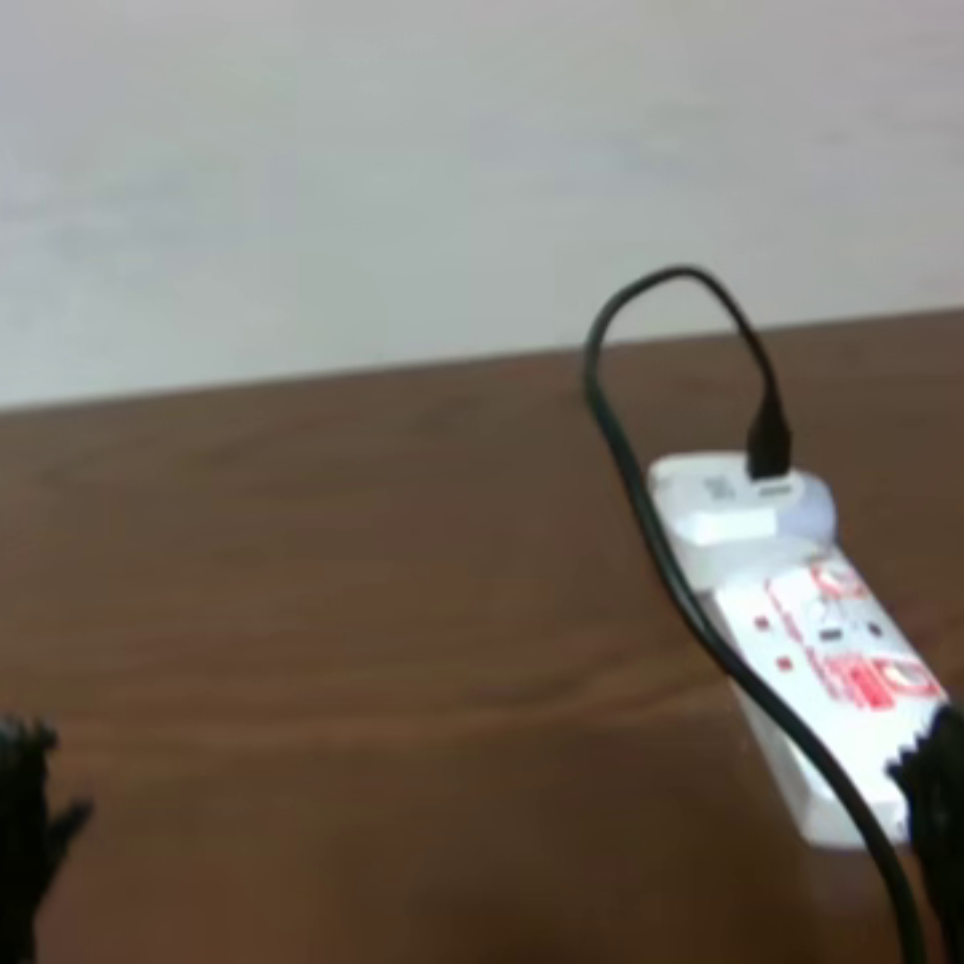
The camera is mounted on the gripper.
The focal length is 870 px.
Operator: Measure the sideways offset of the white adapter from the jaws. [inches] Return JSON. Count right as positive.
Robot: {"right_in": 5.1}
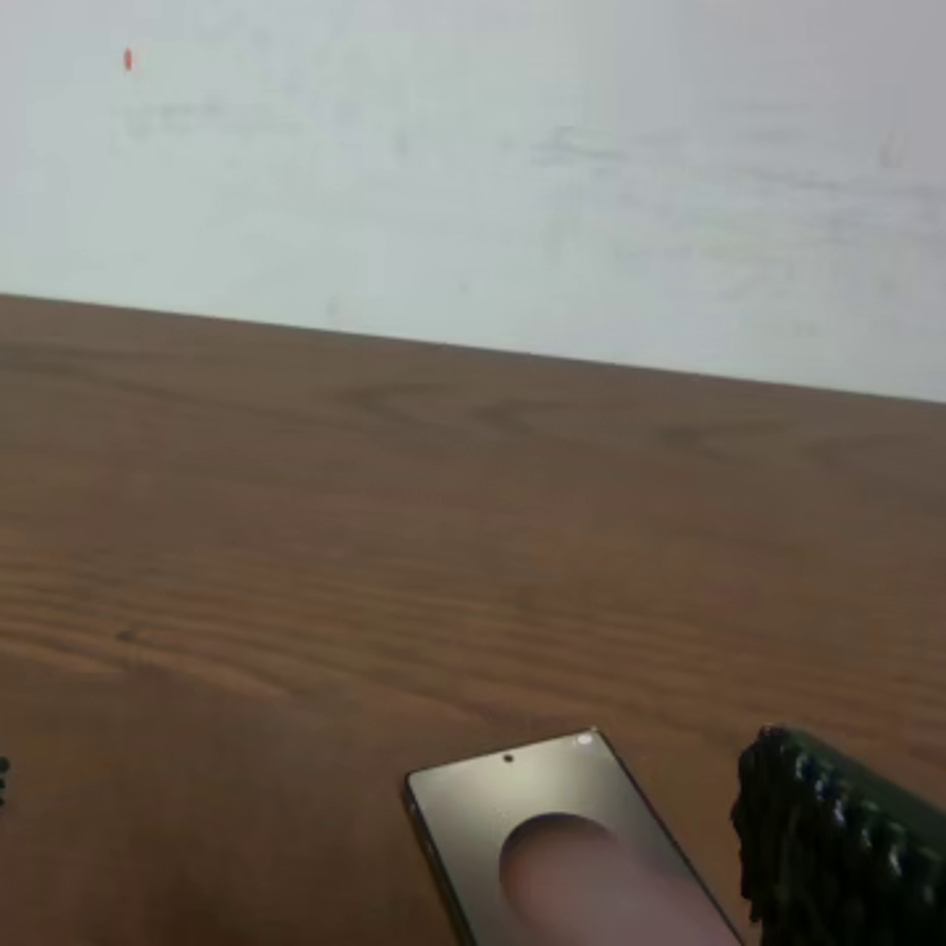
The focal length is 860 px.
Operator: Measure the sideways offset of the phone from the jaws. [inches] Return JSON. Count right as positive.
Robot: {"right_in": 2.3}
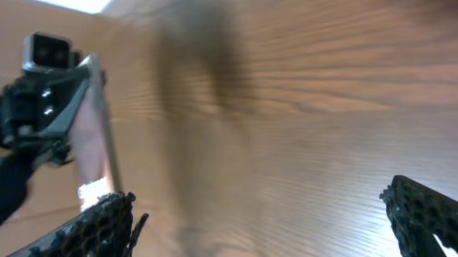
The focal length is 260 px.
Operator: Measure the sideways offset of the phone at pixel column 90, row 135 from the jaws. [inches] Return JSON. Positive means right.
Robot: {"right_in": -6.2}
